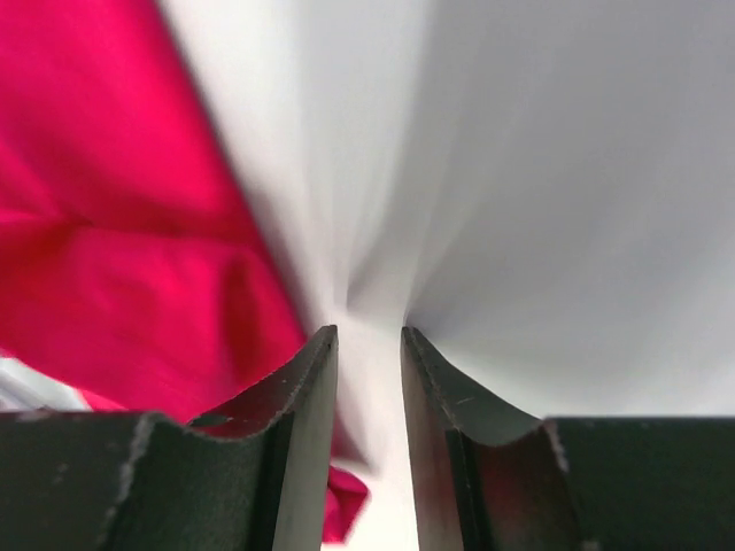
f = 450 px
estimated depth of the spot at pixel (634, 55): 8 cm
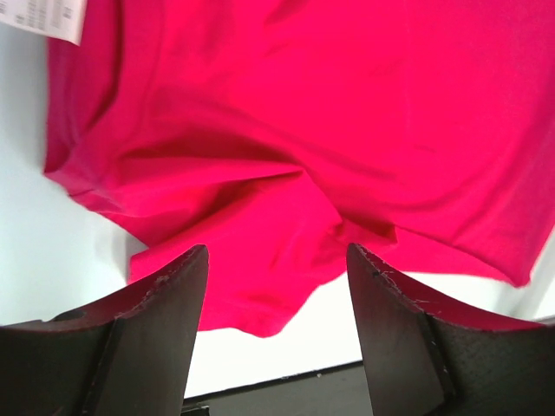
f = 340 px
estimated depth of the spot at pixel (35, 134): 20 cm
